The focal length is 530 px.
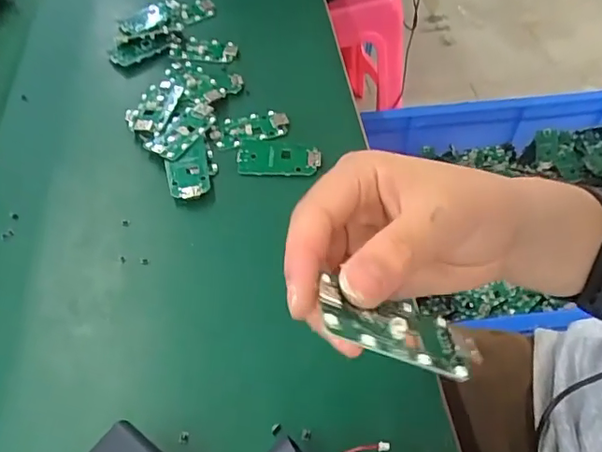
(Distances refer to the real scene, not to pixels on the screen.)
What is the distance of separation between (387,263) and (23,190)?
12.37 inches

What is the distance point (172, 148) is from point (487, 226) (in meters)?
0.269

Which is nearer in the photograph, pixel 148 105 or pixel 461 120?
pixel 148 105

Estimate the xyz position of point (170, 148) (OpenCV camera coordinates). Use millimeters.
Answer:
(-101, -61, 409)

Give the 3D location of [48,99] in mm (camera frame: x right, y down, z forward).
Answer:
(-221, -111, 461)

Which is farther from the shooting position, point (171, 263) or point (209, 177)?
point (209, 177)

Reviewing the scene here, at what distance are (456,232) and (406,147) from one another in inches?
27.02

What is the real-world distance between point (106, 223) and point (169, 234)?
4.6 cm

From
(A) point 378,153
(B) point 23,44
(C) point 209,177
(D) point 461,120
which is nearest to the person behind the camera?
(A) point 378,153

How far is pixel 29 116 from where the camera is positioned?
0.442m

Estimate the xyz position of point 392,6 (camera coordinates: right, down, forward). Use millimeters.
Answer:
(188, -453, 1085)

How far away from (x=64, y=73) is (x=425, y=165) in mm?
397

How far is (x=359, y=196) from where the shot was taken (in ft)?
0.709

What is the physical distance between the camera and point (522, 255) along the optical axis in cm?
25.0

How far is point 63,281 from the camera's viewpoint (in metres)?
0.343

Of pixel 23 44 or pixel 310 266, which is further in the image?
pixel 23 44

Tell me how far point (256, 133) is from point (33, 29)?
1.020 feet

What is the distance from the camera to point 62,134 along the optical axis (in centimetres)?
42.9

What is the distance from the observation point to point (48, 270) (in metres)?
0.348

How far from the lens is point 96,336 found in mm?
319

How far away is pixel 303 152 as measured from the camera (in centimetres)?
41.4

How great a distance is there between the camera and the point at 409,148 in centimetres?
86.9

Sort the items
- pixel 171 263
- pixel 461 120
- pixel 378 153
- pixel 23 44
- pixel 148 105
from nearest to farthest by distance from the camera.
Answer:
pixel 378 153, pixel 171 263, pixel 148 105, pixel 23 44, pixel 461 120
